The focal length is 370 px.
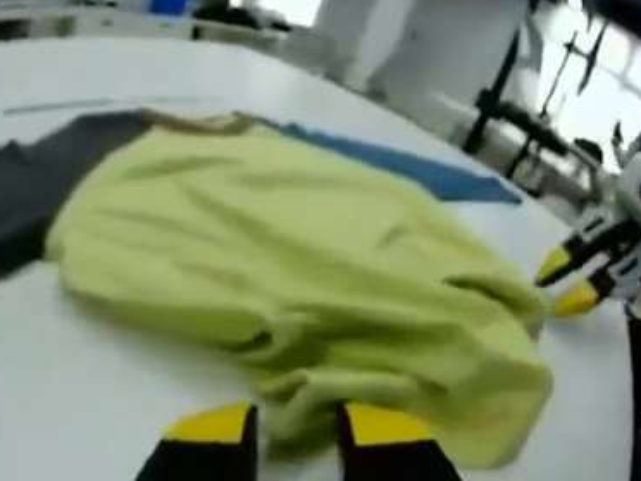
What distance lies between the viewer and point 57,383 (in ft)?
0.32

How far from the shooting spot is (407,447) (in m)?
0.08

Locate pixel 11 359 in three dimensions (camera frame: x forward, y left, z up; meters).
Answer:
(0.095, 0.116, -0.044)

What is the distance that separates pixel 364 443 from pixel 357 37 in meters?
4.21

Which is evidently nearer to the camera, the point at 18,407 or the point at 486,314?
the point at 18,407

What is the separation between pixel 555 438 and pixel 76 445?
0.750 feet

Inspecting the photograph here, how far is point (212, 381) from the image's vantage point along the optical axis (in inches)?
4.97

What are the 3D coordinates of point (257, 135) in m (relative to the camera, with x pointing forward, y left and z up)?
(0.350, 0.061, 0.105)

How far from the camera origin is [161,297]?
0.457ft

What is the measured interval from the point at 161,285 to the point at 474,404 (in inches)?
5.95

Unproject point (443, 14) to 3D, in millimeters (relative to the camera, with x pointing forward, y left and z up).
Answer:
(3824, -1608, 2858)

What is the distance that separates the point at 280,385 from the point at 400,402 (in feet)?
0.16

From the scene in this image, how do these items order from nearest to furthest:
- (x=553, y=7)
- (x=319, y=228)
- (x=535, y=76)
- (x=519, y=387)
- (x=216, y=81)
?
(x=519, y=387)
(x=319, y=228)
(x=216, y=81)
(x=535, y=76)
(x=553, y=7)

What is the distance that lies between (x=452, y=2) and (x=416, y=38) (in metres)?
0.73

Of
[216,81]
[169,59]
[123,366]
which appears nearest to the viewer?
[123,366]

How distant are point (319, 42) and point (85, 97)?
2.39 m

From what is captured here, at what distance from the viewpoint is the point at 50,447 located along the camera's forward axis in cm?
7.9

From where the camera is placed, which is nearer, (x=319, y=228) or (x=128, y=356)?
(x=128, y=356)

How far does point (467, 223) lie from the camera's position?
36.6 centimetres

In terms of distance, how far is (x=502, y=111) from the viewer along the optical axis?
2.468 feet

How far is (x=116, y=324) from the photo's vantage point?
129mm

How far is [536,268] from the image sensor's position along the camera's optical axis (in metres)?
0.34

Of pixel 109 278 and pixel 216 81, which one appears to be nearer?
pixel 109 278
